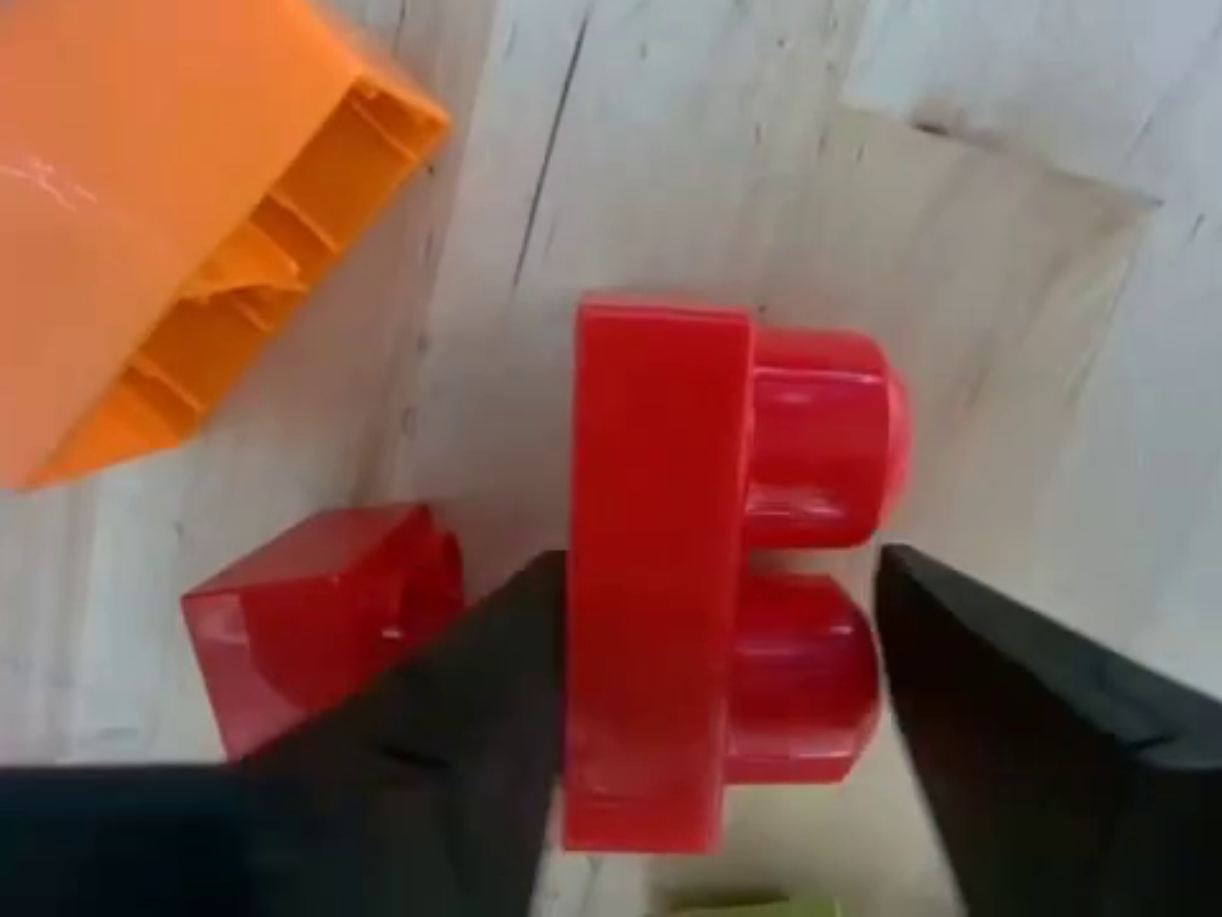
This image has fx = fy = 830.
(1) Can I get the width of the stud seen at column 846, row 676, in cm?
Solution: Roughly 1.8 cm
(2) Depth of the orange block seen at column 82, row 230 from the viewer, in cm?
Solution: Roughly 8.6 cm
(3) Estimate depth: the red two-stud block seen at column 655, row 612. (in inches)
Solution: Roughly 3.5 in
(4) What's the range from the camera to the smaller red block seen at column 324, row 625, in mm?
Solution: Roughly 93 mm
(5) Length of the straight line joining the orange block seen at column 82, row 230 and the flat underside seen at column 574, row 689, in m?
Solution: Roughly 0.071 m
